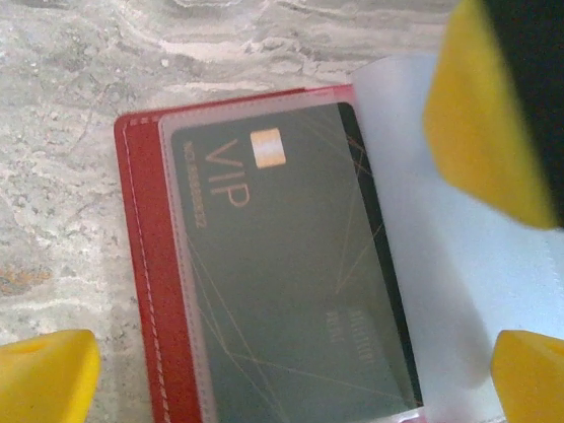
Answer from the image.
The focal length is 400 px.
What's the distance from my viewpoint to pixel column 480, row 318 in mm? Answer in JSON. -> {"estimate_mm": 98}
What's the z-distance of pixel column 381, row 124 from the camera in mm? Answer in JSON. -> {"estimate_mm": 111}
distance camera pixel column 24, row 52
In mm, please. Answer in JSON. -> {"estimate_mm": 127}
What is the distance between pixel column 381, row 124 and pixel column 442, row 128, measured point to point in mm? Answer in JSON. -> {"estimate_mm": 37}
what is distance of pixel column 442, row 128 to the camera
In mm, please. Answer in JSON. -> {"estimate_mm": 75}
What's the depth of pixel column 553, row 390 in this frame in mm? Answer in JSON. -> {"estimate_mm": 73}
